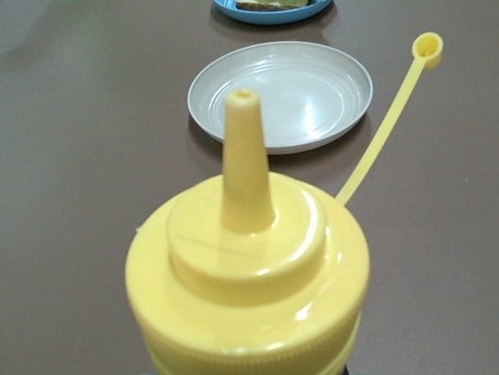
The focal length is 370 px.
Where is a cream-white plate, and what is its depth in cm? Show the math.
Location: (279, 94)
Edges: (187, 98), (372, 98)
Size in the image = 372 - 187 = 185 px
Actual size ≈ 19.6 cm
Distance = focal length · actual size / size in the image = 370 · 19.6 / 185 = 39.2 cm
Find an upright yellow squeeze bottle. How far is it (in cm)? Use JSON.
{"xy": [250, 280], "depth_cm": 7.3}
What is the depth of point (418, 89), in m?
0.421
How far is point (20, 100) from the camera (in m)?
0.450
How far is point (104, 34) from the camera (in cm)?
54.7
